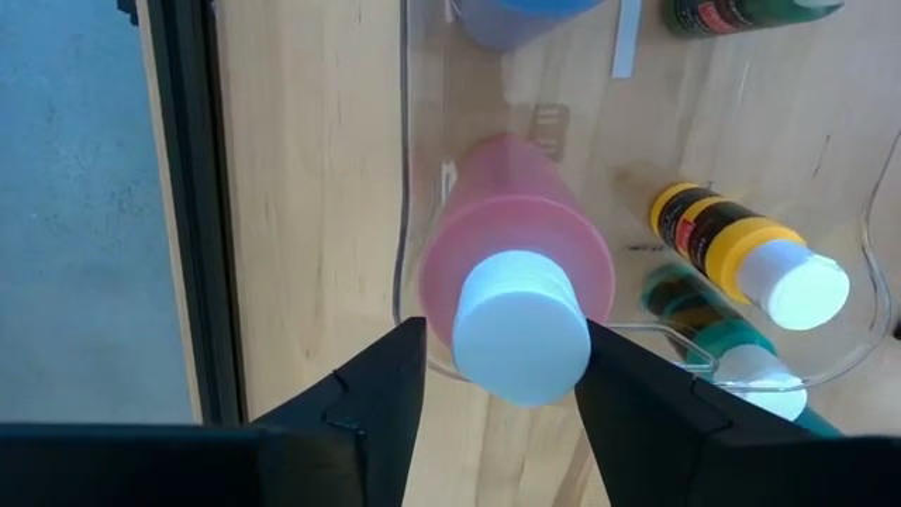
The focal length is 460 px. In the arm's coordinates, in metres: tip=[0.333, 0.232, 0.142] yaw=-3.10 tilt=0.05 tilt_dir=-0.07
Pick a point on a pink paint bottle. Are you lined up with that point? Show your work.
Pink paint bottle: pixel (517, 266)
Spot straight below the gripper: (496, 337)
Error right in the image: about 0.004 m
Error up in the image: about 0.021 m
Image right, in the arm's axes = (cos(yaw), sin(yaw)) = (cos(-3.10), sin(-3.10)) = (-0.999, -0.042)
Image up, in the arm's axes = (-sin(yaw), cos(yaw)) = (0.042, -0.999)
Move = error right * image right + error up * image up = 0.004 * (-0.999, -0.042) + 0.021 * (0.042, -0.999) = (-0.003, -0.021) m
Goal = tip + move = (0.333, 0.232) + (-0.003, -0.021) = (0.330, 0.211) m
Distance to move = sqrt((-0.003)^2 + (-0.021)^2) = 0.021 m
Lined up (within 0.02 m)? 0.021 >= 0.02, so no
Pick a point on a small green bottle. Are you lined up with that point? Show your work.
Small green bottle: pixel (701, 26)
Spot straight below the gripper: (496, 337)
Error right in the image: about 0.088 m
Error up in the image: about 0.082 m
Image right, in the arm's axes = (cos(yaw), sin(yaw)) = (cos(-3.10), sin(-3.10)) = (-0.999, -0.042)
Image up, in the arm's axes = (-sin(yaw), cos(yaw)) = (0.042, -0.999)
Move = error right * image right + error up * image up = 0.088 * (-0.999, -0.042) + 0.082 * (0.042, -0.999) = (-0.084, -0.086) m
Goal = tip + move = (0.333, 0.232) + (-0.084, -0.086) = (0.249, 0.146) m
Distance to move = sqrt((-0.084)^2 + (-0.086)^2) = 0.120 m
Lined up (within 0.02 m)? 0.120 >= 0.02, so no
